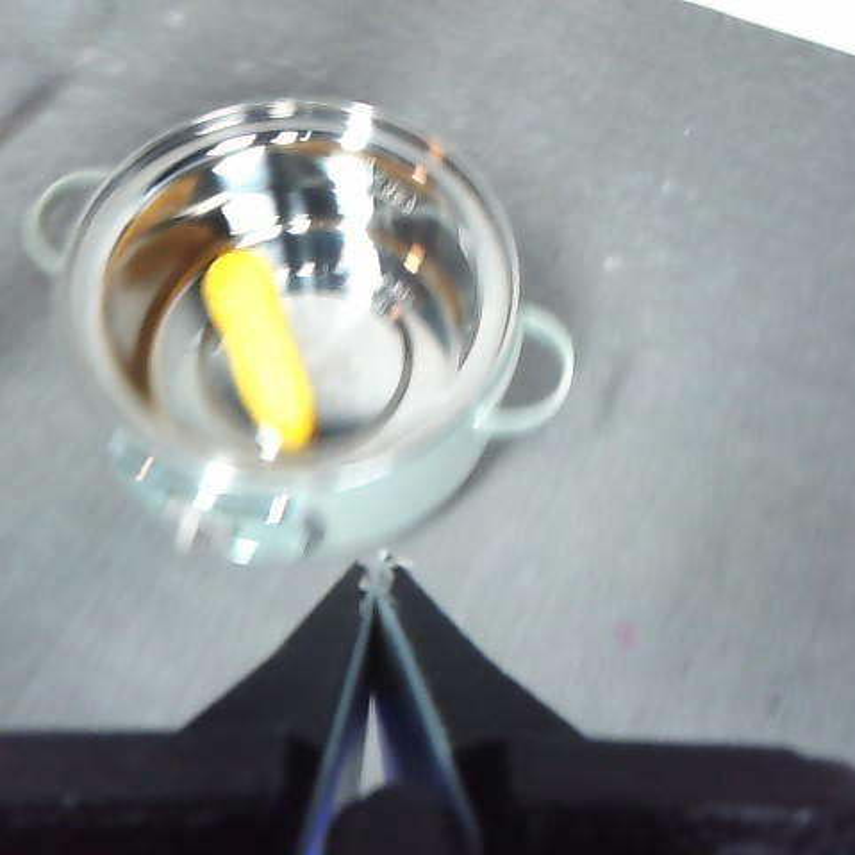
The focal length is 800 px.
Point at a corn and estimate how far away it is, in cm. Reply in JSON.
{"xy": [261, 352], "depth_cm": 46.0}
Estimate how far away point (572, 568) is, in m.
0.495
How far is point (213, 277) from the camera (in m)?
0.462
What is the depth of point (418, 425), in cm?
39.4
